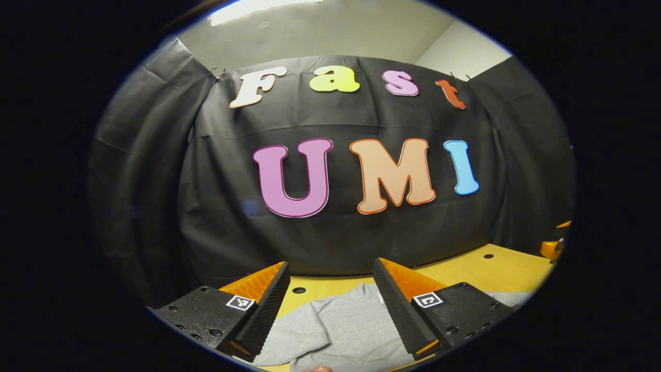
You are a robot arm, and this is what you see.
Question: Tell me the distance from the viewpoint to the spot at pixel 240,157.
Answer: 614 millimeters.

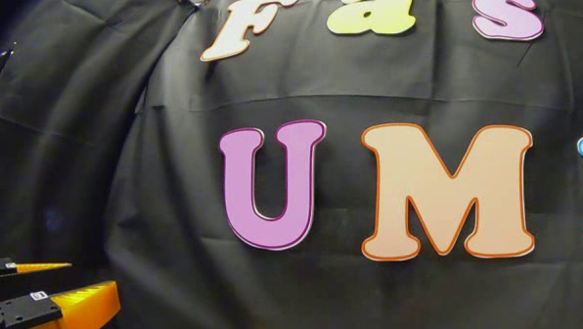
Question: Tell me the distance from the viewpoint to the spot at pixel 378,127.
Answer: 700 millimeters.

